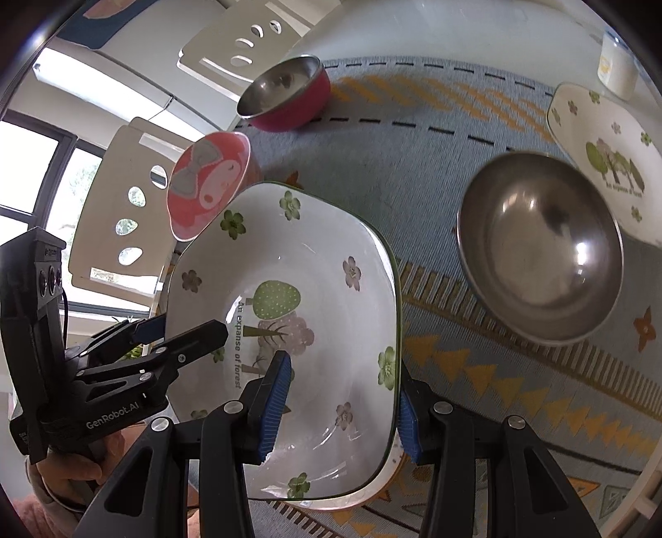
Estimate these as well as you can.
- I'd like the distance from the camera to the steel bowl seen at [542, 248].
- 137 millimeters
- I'd like the distance from the camera to pixel [498, 367].
- 153 millimeters
- I'd like the distance from the camera to pixel [449, 201].
- 185 millimeters
- I'd like the distance from the camera to pixel [239, 435].
- 69 millimeters
- I'd like the distance from the camera to pixel [230, 276].
- 174 millimeters
- I'd like the distance from the camera to pixel [248, 284].
- 169 millimeters
- Along the viewing direction, how far away is pixel [274, 154]?
- 278 millimeters
